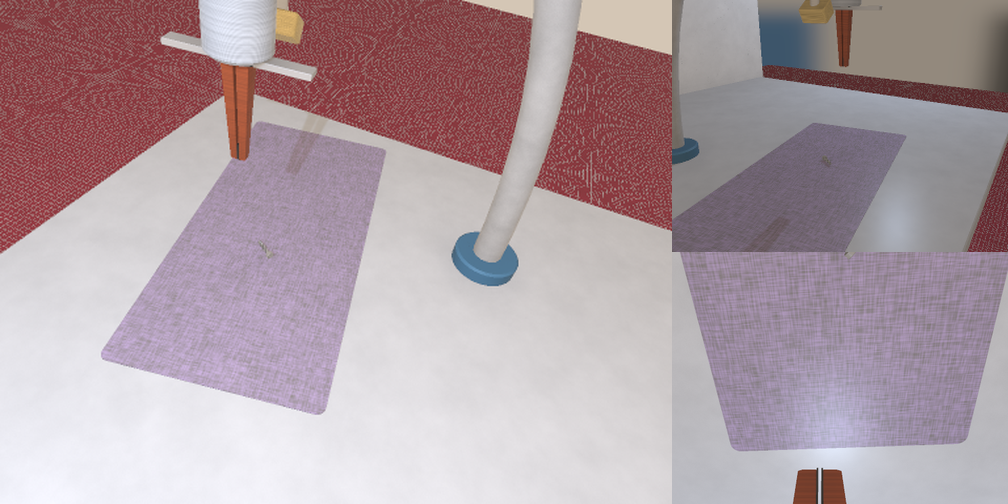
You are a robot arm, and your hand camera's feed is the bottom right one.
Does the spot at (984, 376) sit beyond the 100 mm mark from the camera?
Yes.
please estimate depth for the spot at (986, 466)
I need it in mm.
Looks like 378 mm.
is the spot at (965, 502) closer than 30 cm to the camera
No.
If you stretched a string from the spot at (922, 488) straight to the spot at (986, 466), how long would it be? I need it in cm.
Roughly 7.4 cm in a straight line.
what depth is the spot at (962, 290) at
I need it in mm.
Roughly 271 mm.
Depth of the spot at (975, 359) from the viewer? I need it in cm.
It's 30.5 cm away.
